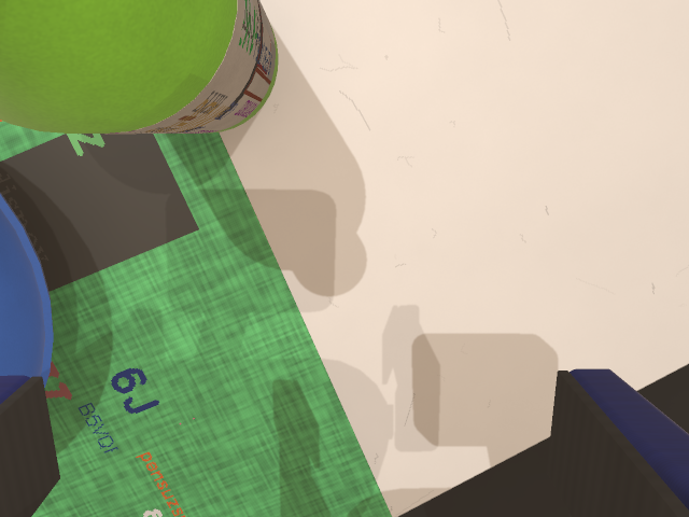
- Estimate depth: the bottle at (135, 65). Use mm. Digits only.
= 88
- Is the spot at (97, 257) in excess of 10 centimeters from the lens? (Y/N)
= Y
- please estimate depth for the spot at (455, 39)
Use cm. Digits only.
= 22
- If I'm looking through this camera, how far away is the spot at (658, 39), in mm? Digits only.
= 225
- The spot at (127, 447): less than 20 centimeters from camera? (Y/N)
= N
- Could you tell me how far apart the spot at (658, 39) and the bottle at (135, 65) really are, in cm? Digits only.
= 22
